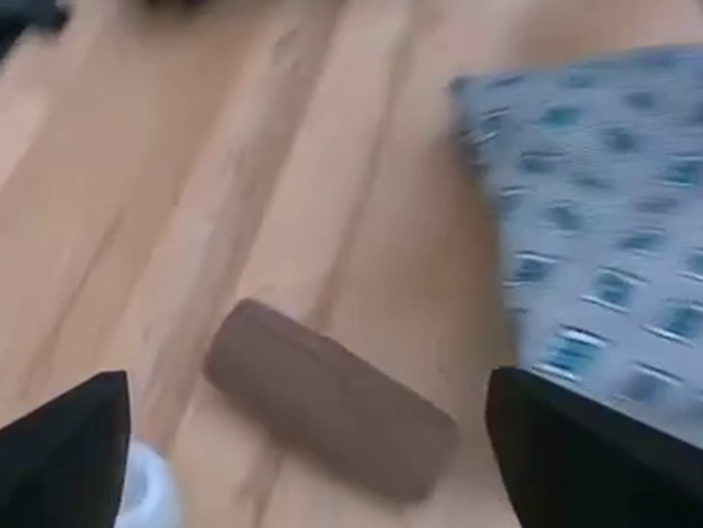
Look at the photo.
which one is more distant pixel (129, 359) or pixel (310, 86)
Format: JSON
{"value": "pixel (310, 86)"}

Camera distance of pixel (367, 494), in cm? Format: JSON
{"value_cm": 28.0}

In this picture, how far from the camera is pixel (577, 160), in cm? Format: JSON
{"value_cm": 30.8}

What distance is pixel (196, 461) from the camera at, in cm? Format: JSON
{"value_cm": 27.7}

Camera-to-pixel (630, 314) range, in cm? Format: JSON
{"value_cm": 26.1}

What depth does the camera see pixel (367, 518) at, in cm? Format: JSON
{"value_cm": 27.6}

